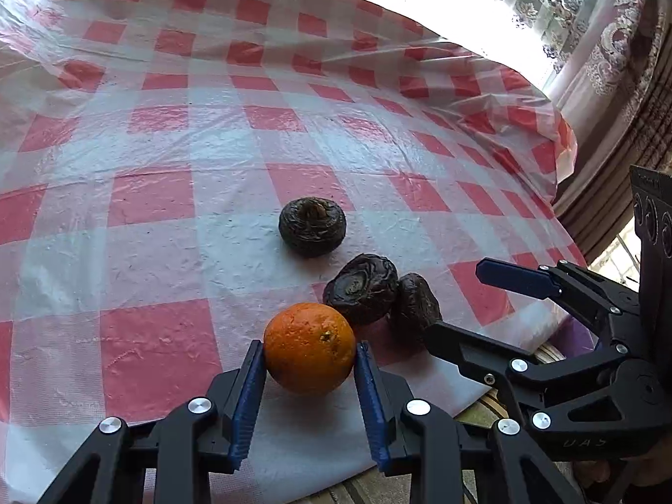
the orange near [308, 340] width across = 3.4 centimetres.
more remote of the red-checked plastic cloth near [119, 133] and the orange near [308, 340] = The red-checked plastic cloth.
